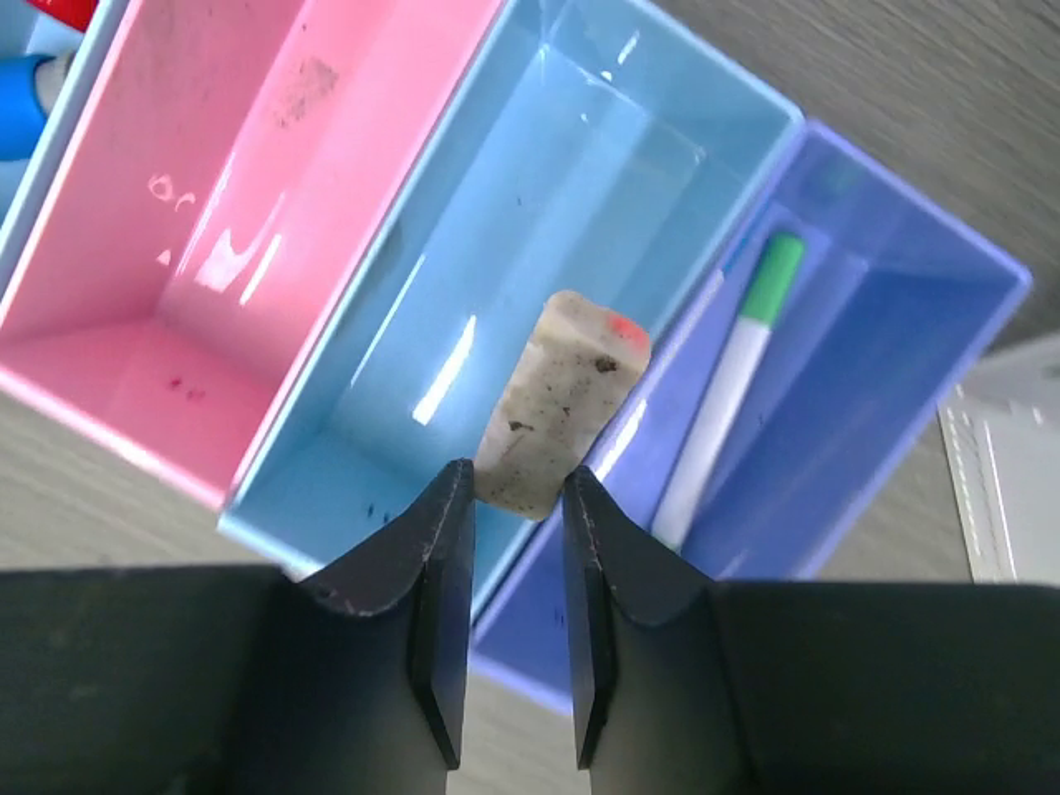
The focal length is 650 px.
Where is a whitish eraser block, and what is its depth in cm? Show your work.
Pixel: (587, 355)
Endpoints: (507, 385), (599, 431)
Span in pixels = √((599 − 507)² + (431 − 385)²) = 103 px
True span ≈ 2.0 cm
Depth = focal length × true span ÷ span in pixels = 650 × 2.0 ÷ 103 = 12.6 cm
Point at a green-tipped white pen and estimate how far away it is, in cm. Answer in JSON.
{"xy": [782, 255], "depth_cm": 21.7}
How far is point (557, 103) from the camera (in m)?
0.21
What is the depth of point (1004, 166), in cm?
22.5
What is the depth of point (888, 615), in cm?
3.3
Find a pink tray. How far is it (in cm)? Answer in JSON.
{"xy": [252, 133], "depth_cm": 21.7}
